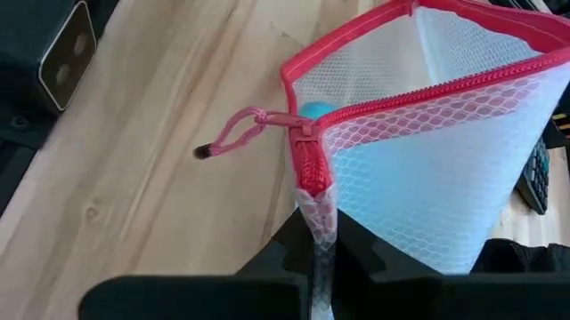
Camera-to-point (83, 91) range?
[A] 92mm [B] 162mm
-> [B]
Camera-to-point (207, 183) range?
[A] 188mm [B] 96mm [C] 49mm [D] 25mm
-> [A]
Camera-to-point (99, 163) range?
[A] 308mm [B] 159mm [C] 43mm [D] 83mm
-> [B]
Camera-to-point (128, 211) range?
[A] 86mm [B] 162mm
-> [B]
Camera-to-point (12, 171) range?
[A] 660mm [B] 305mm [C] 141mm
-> [C]
